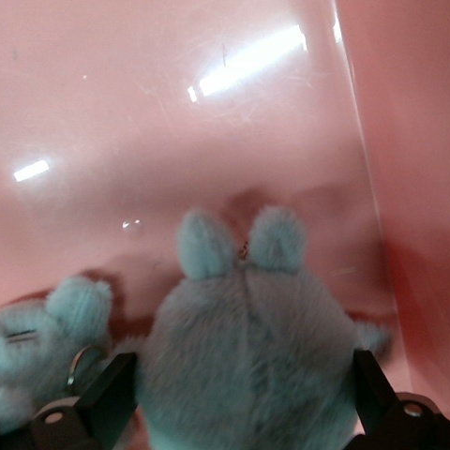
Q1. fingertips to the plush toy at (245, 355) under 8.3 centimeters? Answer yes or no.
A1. Yes

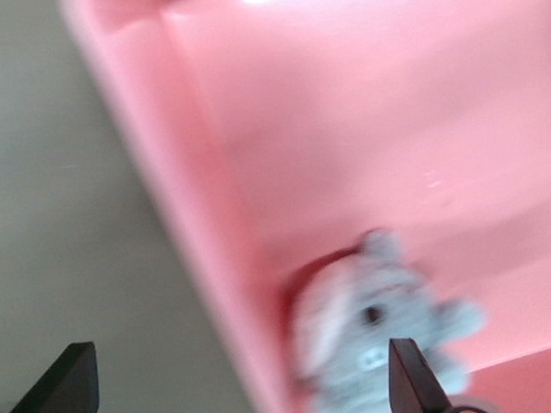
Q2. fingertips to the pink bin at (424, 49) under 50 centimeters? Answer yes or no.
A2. Yes

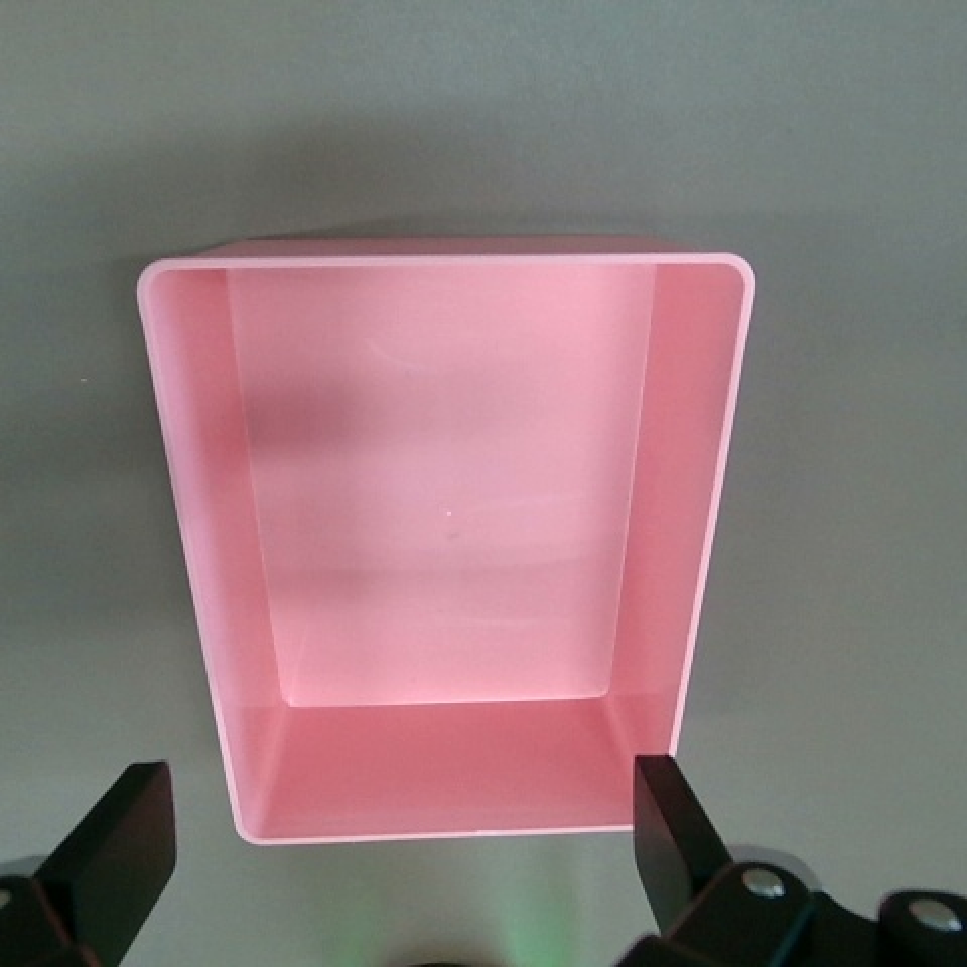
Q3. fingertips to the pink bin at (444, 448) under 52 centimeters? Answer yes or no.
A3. Yes

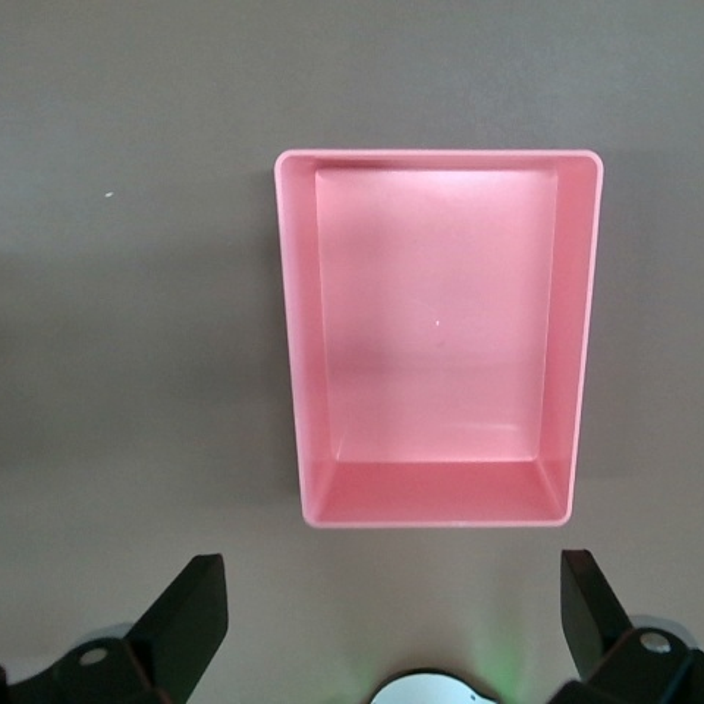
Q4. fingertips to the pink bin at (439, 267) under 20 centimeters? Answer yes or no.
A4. No

